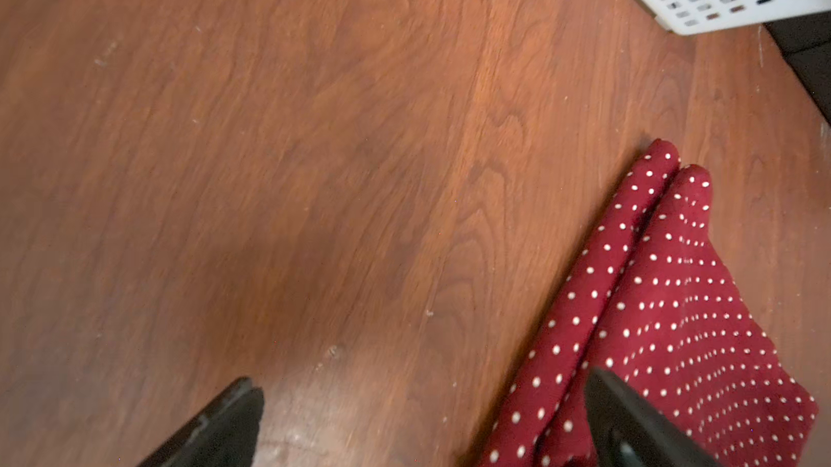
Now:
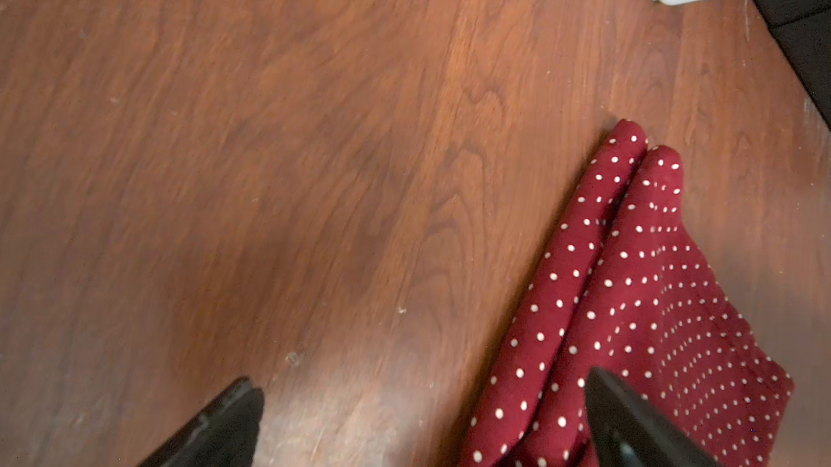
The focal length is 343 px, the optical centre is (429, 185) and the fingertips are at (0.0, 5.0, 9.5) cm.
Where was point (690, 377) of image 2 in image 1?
[714, 388]
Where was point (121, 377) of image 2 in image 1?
[192, 359]
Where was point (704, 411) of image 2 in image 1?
[727, 422]
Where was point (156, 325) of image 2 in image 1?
[222, 315]
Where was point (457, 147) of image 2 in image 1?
[481, 165]
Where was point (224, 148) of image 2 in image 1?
[282, 163]
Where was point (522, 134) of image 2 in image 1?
[541, 154]
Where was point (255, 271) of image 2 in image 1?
[304, 271]
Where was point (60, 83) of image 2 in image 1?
[154, 107]
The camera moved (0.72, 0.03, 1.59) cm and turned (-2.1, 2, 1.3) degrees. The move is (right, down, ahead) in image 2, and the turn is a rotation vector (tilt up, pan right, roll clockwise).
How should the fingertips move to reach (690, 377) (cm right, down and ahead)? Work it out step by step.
Same point in image 1: (714, 388)
Lens distortion: small, but non-square pixels can throw off triangulation
Depth ≈ 22.0 cm
Right of the camera ≈ 16.8 cm
Down from the camera ≈ 11.6 cm
Offset = (right, down, depth) - fingertips = (16.8, 11.6, 22.0) - (0.0, 5.0, 9.5) = (16.8, 6.6, 12.5) cm
Between the fingers? no
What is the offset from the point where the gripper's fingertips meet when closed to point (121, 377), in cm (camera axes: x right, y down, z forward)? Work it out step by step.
Same point in image 1: (192, 359)
Lens distortion: small
Without the rotation = (192, 359) rotated by (2.1, -2, -1.3) degrees = (182, 353)
Parallax in x = 182 - 121 = 61 px
Pixels from centre = 182 - 429 = -247 px
Depth = (focal length * move right - pixels from centre * move ahead) / parallax = (343 * 0.72 - (-247) * 1.59) / 61 = (246.96 - (-392.73)) / 61 = 639.69 / 61 = 10.5 cm
Right of the camera ≈ -9.5 cm
Down from the camera ≈ 5.5 cm
Offset = (right, down, depth) - fingertips = (-9.5, 5.5, 10.5) - (0.0, 5.0, 9.5) = (-9.5, 0.5, 1.0) cm
Between the fingers? no
